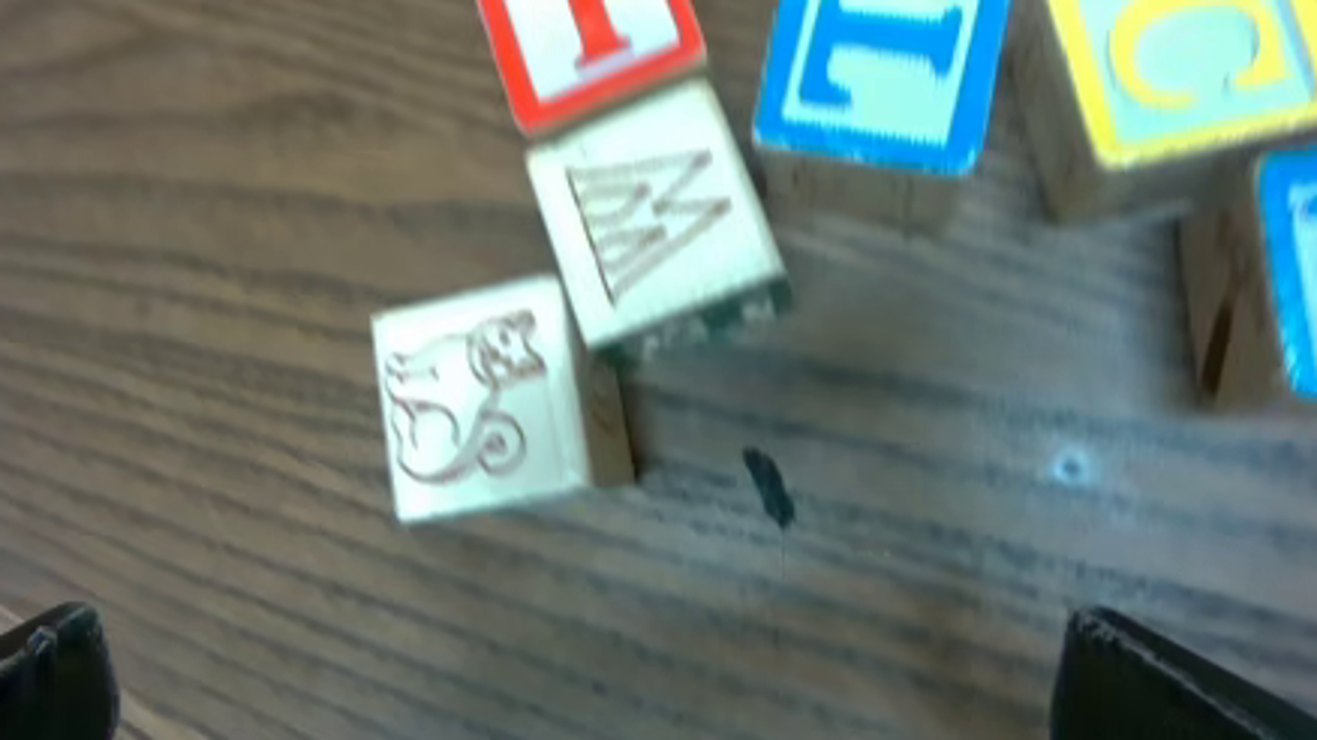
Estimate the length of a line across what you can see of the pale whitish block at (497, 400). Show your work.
Actual span ≈ 3.1 cm
Edge pixels: (478, 290), (516, 503)
Apparent span = √((516 − 478)² + (503 − 290)²) = 216 px
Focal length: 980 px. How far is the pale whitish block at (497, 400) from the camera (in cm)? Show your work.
Depth = focal length × actual span / apparent span = 980 × 3.1 / 216 = 14.1 cm
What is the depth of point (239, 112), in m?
0.20
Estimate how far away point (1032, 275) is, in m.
0.15
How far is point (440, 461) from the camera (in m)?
0.14
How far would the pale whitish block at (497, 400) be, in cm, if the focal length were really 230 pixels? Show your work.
Depth = focal length × actual span / apparent span = 230 × 3.1 / 216 = 3.3 cm
